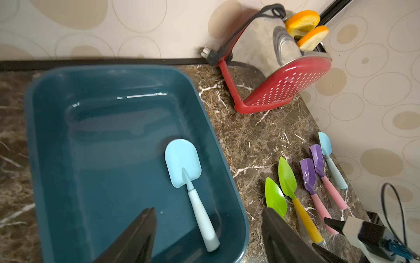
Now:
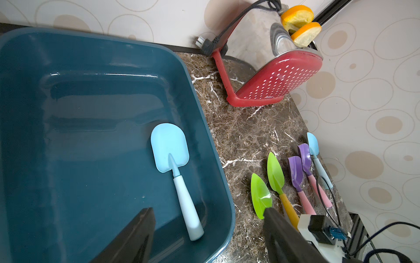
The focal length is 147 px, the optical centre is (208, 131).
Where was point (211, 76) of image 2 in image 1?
[218, 85]
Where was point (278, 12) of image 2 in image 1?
[283, 19]
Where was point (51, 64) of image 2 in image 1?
[73, 96]
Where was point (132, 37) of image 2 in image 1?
[141, 56]
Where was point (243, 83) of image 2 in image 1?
[249, 89]
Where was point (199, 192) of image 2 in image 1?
[213, 204]
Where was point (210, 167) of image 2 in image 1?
[221, 178]
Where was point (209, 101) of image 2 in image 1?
[217, 111]
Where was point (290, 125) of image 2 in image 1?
[300, 126]
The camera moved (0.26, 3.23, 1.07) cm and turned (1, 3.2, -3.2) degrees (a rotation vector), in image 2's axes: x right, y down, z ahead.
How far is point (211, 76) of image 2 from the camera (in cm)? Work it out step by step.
In image 1: (218, 85)
Lens distortion: small
Corrected for the turn = (218, 85) rotated by (-1, -3.2, 3.2) degrees = (212, 88)
Parallax in y = 88 − 76 = 12 px
Pixels from centre = 88 − 131 = -43 px
Depth = (focal length × move down − pixels from centre × move ahead) ÷ parallax = (147 × 3.23 − (-43) × 1.07) ÷ 12 = (474.81 − (-46.01)) ÷ 12 = 520.82 ÷ 12 = 43.4 cm
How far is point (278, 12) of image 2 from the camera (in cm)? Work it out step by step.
In image 1: (283, 19)
Lens distortion: small, but non-square pixels can throw off triangulation
Depth by eye ≈ 33.8 cm
